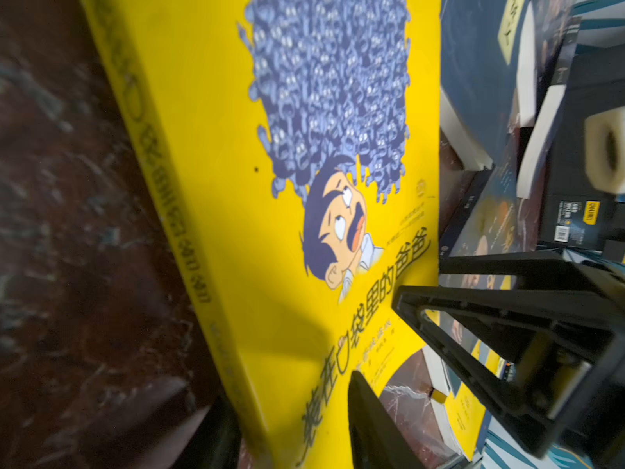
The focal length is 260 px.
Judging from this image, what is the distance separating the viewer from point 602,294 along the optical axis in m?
0.126

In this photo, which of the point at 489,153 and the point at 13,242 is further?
the point at 489,153

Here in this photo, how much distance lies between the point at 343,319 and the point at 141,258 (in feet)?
0.244

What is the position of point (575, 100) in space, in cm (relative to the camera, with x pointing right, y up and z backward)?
(43.1, 20.7, -46.0)

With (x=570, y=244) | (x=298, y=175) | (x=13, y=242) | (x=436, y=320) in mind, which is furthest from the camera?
(x=570, y=244)

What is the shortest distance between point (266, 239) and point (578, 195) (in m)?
0.717

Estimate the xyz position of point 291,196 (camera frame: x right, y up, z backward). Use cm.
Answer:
(-0.7, 1.0, -7.7)

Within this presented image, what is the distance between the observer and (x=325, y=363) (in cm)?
9.9

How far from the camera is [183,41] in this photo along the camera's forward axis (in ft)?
0.168

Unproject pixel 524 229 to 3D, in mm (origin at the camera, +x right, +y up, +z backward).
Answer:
(356, 8, -469)

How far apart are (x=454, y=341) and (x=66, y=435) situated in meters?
0.153

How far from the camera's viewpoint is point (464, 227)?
21.5cm

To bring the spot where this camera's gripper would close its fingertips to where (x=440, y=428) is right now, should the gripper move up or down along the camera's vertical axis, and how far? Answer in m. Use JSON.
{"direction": "down", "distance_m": 0.155}

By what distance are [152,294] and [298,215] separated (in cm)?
4.7

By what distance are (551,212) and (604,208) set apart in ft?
0.250

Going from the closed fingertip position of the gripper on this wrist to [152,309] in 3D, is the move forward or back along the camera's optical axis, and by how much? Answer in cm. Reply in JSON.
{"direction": "back", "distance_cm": 2.3}

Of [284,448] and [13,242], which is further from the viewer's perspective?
[284,448]

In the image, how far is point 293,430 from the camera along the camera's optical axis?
8.6 cm

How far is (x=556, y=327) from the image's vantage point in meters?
0.108

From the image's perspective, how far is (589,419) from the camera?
0.108 meters

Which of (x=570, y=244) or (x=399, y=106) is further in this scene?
(x=570, y=244)

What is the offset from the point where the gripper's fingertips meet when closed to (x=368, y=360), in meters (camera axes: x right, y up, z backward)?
(0.033, -0.006, -0.033)

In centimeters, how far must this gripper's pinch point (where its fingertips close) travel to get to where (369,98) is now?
10.0

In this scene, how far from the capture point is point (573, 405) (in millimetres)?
107

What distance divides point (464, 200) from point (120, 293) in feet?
0.812

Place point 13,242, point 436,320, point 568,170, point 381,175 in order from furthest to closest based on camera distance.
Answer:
point 568,170 > point 436,320 > point 381,175 > point 13,242

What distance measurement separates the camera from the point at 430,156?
14.3 centimetres
